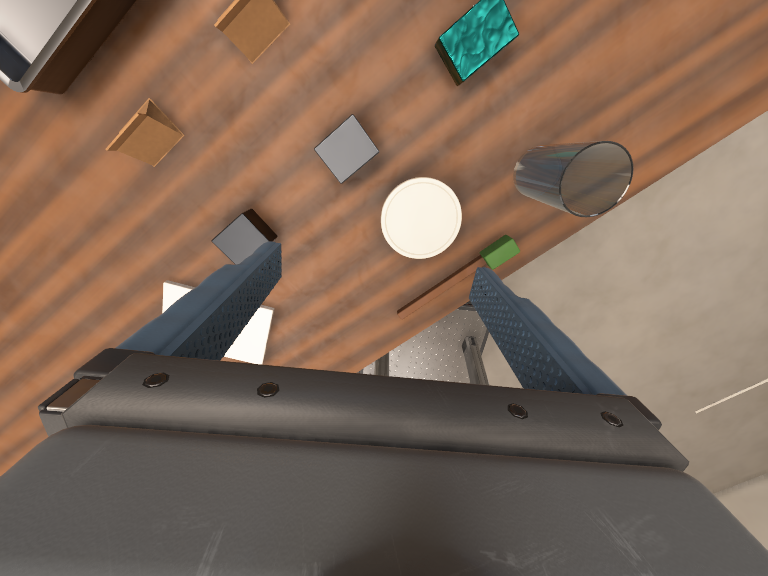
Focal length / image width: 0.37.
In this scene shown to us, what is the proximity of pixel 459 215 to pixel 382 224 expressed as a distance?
3.90 inches

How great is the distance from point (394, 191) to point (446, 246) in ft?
0.327

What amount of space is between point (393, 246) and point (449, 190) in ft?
0.324

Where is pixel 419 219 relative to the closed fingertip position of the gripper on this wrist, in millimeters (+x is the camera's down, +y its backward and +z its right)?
(-77, -190, 49)

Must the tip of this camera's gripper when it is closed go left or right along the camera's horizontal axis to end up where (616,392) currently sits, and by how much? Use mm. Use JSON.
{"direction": "right", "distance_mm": 80}

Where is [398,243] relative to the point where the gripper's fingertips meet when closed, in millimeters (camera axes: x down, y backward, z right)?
(-48, -202, 22)

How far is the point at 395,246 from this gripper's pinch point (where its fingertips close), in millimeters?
208

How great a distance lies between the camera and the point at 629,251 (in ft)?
4.568

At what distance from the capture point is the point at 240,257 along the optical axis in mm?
411

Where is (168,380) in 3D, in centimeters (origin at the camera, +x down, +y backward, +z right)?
(2.0, -6.8, -4.7)

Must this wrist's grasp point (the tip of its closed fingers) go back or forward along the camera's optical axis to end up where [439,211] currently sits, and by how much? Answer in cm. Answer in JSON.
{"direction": "forward", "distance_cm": 18.6}

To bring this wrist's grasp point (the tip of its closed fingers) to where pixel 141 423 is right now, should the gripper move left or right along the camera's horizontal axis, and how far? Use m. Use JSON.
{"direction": "left", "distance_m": 0.043}

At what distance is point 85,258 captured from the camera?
1.452 ft

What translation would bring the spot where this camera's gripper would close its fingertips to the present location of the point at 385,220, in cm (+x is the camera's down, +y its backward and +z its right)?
(-7.6, -18.8, 0.5)

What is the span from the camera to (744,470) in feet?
6.744

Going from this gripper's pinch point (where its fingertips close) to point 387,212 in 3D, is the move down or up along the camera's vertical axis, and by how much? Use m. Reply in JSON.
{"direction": "up", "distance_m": 0.085}

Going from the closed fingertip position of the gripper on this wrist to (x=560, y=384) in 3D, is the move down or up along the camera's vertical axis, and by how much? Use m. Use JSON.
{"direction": "down", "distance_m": 0.046}

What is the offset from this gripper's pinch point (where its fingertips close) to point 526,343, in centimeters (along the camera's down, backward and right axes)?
(3.6, 7.1, 6.6)

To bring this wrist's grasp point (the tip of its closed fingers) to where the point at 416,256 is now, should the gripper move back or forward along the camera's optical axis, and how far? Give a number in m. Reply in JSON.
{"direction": "forward", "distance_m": 0.209}

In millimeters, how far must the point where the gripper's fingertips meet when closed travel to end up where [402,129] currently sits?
256
